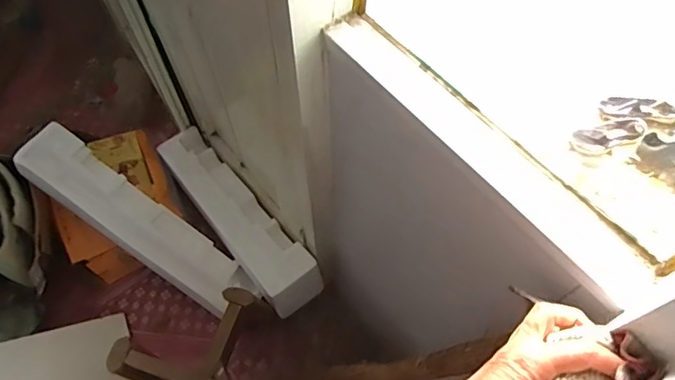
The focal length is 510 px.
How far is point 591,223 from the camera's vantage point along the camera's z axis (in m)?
0.461

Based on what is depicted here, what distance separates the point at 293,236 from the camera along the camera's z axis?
1.176 m

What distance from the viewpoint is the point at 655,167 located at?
4.924 feet

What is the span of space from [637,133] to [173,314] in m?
1.458

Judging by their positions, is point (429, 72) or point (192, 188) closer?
point (429, 72)

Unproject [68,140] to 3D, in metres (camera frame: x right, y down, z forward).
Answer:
(-0.598, -0.111, 1.124)

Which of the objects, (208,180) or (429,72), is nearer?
(429,72)

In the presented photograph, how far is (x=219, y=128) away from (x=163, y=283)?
1.452ft

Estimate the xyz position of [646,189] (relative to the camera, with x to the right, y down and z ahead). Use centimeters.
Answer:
(93.4, -0.1, 152.9)

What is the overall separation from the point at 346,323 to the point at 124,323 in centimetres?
57.0

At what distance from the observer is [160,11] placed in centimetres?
102.6

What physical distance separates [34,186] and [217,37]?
1.896 feet

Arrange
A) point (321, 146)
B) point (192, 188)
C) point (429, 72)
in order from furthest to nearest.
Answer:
point (192, 188), point (321, 146), point (429, 72)

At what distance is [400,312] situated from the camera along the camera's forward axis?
3.897ft

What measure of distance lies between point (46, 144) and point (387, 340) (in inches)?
34.83

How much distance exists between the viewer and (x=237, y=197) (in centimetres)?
130.4

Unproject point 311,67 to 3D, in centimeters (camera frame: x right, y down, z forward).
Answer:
(-3.2, -14.9, 61.3)

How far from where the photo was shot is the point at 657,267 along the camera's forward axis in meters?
0.433

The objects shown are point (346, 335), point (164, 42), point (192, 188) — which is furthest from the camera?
point (192, 188)

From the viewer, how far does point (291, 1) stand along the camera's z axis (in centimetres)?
51.2

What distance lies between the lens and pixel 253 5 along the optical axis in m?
1.023

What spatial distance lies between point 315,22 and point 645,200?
137.8 cm
